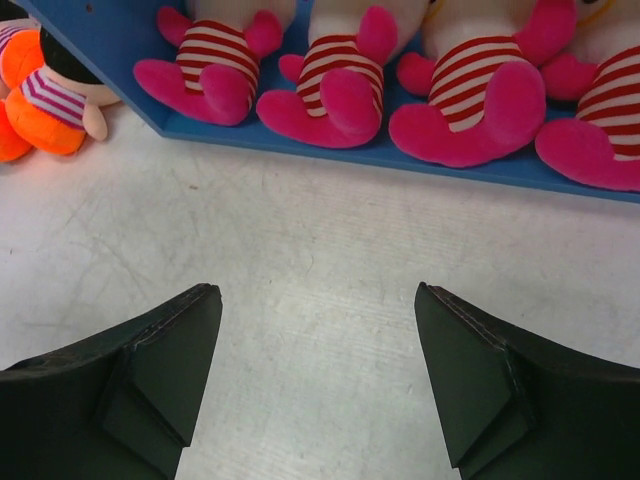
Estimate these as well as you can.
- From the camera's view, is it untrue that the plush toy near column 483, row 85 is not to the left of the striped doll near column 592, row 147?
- Yes.
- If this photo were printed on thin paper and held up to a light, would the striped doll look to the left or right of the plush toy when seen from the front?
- Right.
